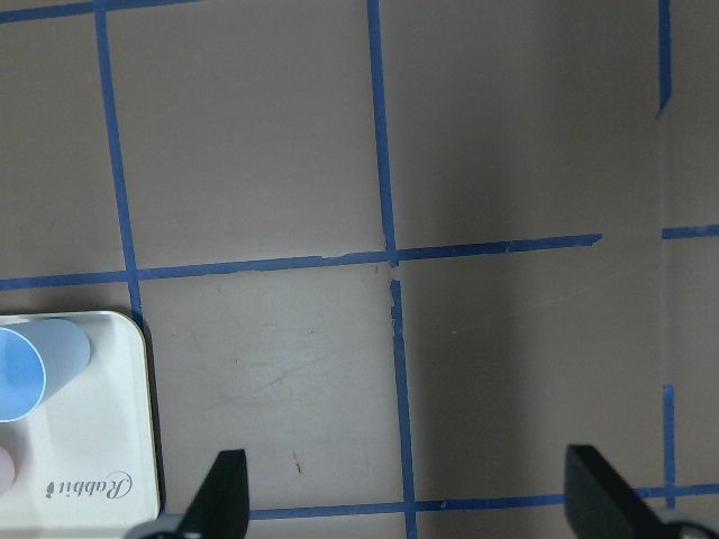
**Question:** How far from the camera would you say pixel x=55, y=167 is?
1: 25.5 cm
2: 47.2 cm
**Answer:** 2: 47.2 cm

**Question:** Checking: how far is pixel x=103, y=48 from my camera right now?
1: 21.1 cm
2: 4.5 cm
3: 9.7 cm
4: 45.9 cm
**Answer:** 4: 45.9 cm

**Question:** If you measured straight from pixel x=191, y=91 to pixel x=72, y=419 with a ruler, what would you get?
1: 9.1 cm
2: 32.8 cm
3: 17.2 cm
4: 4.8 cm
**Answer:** 2: 32.8 cm

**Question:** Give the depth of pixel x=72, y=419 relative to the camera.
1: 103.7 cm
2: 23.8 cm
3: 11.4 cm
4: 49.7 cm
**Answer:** 4: 49.7 cm

